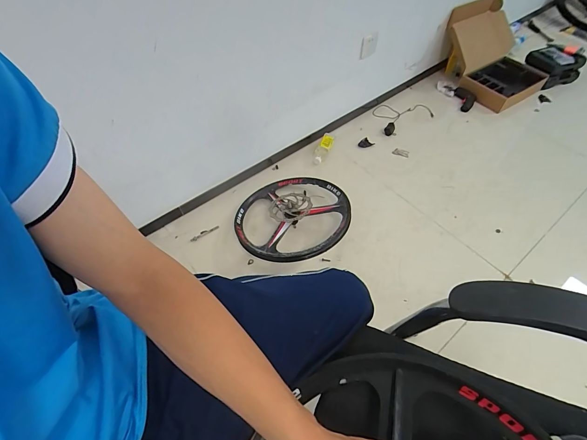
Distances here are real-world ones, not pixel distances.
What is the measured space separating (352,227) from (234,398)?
3.027 ft

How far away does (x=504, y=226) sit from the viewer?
1130mm

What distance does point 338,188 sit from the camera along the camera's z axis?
3.799ft

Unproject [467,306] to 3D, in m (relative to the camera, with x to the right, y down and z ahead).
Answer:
(0.194, 0.096, 0.344)

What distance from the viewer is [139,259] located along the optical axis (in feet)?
0.944

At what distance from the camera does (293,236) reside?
1.217 metres

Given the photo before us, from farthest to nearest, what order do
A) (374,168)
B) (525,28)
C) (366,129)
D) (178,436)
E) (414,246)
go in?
(525,28) > (366,129) > (374,168) > (414,246) > (178,436)

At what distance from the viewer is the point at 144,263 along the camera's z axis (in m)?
0.292

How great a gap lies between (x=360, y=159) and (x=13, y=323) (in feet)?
4.300

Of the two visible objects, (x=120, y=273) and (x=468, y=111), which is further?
(x=468, y=111)

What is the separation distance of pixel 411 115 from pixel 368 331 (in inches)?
54.94

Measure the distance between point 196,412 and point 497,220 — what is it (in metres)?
1.180

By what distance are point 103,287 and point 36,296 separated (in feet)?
0.152

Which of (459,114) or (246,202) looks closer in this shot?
(246,202)

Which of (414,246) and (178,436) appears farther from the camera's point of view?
(414,246)

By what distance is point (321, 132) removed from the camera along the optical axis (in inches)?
57.13

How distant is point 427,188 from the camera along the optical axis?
128.4 cm

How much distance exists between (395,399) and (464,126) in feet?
4.734

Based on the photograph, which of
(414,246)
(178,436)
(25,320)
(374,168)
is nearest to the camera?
(25,320)

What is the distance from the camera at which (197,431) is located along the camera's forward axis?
390 mm

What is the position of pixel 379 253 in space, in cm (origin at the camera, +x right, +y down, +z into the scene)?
(30.4, 11.7, 109.4)

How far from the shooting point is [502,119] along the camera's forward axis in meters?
1.520

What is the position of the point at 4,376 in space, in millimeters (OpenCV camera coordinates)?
(-230, 124, 246)
